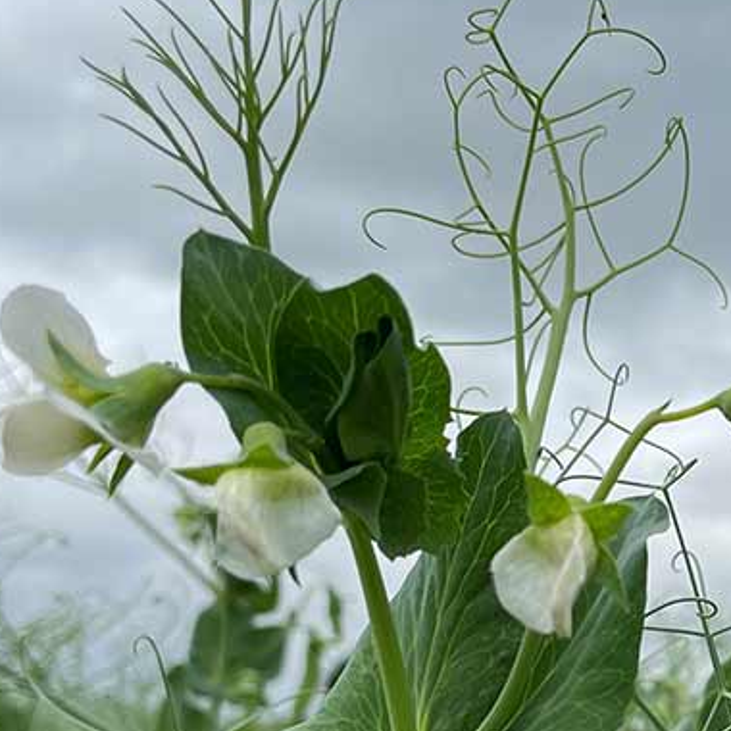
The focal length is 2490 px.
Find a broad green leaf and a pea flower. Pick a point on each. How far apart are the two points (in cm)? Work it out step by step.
Broad green leaf: pixel (466, 585), depth ≈ 48.1 cm
Pea flower: pixel (72, 387), depth ≈ 43.1 cm
Gap across the image ≈ 7.4 cm
Depth gap = 48.1 - 43.1 = 5.0 cm
Distance = √(gap across the image² + depth gap²) = √(7.4² + 5.0²) = 8.9 cm
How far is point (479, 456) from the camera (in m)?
0.467
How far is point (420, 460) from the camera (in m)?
0.450
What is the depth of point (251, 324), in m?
0.440
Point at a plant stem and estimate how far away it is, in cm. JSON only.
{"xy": [389, 664], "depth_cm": 45.3}
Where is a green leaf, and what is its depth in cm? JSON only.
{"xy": [435, 660], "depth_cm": 48.0}
